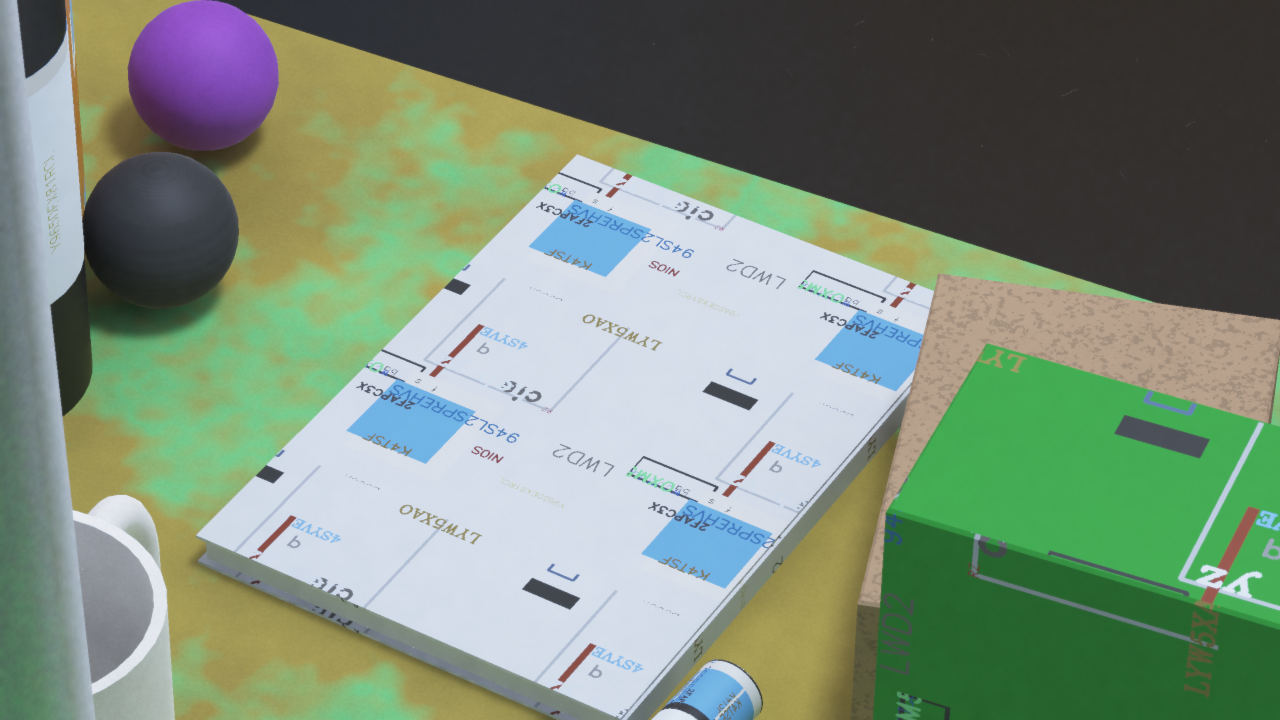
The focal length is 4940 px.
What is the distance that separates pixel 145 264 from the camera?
4.365 ft

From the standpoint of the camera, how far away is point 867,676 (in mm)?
1209

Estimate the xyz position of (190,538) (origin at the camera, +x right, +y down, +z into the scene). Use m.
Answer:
(-0.117, 0.046, 1.287)

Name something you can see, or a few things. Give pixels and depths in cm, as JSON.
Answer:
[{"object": "book", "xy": [585, 447], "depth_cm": 130.1}]

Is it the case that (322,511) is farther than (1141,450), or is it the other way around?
(322,511)

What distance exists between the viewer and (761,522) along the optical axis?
1.280 m

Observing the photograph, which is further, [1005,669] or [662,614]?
[662,614]

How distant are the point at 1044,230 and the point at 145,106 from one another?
1.092 meters

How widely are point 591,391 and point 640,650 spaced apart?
0.100m

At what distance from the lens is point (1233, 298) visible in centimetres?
239.1

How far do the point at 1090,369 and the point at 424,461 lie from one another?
0.177 meters

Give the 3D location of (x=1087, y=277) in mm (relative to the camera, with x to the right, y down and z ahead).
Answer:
(218, -40, 2402)

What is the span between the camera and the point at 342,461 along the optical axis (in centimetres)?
129.6

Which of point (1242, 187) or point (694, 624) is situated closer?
point (694, 624)

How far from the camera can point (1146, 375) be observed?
4.133 feet

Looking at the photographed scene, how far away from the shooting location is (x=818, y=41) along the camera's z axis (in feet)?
8.350

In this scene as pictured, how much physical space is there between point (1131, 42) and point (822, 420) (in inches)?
49.89

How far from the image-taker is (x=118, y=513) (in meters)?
1.171
